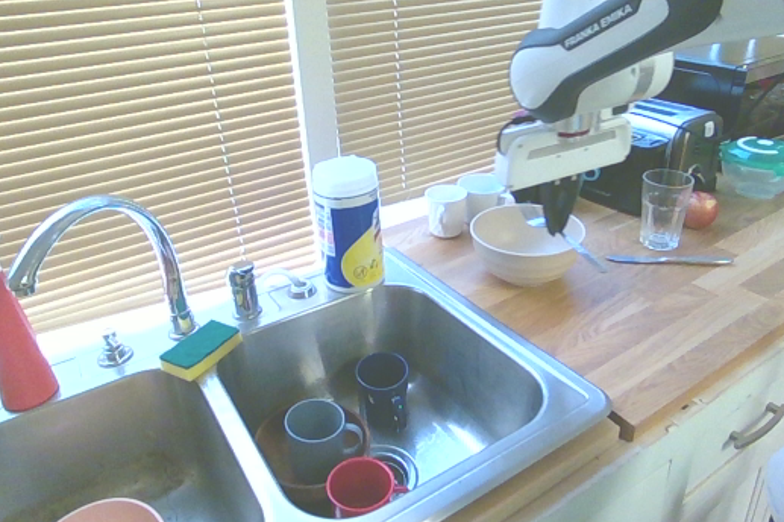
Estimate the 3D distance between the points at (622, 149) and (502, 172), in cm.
18.4
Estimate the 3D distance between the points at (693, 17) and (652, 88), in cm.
19.5
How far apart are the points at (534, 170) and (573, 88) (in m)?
0.21
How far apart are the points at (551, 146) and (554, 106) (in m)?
0.18
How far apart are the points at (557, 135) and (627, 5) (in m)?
0.28
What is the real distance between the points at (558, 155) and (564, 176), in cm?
4.3
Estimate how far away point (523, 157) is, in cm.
77.5
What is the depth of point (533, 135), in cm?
76.6
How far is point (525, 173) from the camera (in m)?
0.79
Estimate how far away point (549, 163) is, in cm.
79.4
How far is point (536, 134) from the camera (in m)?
0.77
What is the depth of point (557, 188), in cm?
82.8
